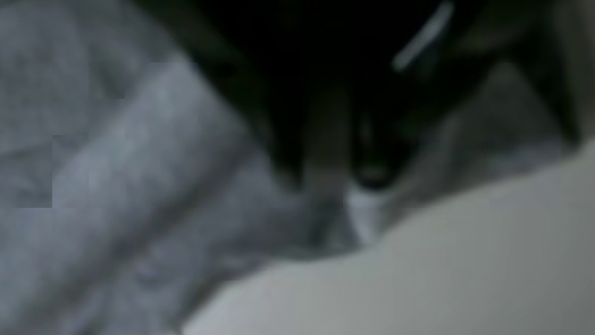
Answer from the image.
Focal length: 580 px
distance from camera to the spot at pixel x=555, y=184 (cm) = 18.1
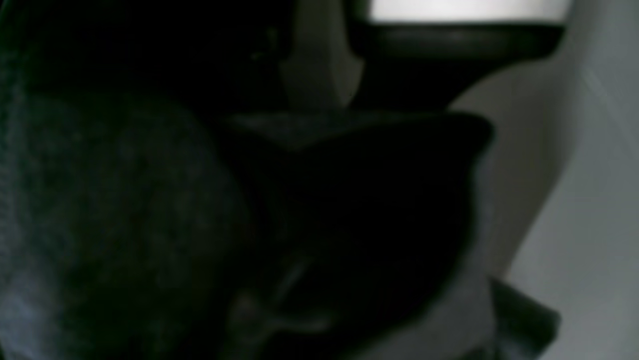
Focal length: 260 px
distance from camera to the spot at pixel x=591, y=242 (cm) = 12.6
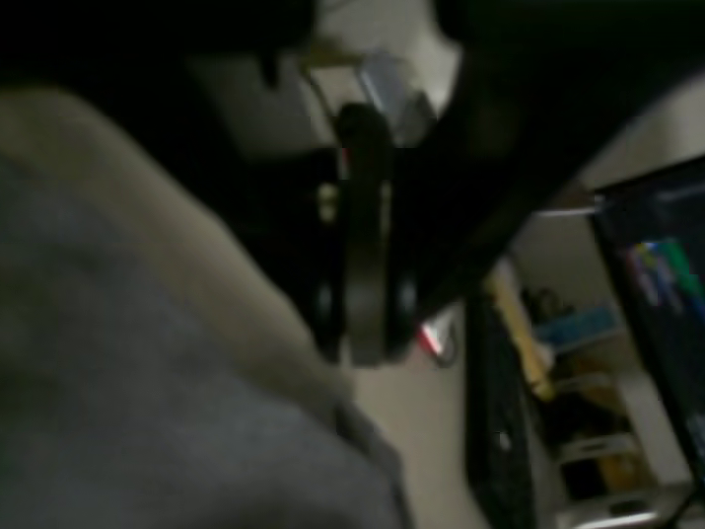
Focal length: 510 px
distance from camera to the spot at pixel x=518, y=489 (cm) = 44.5
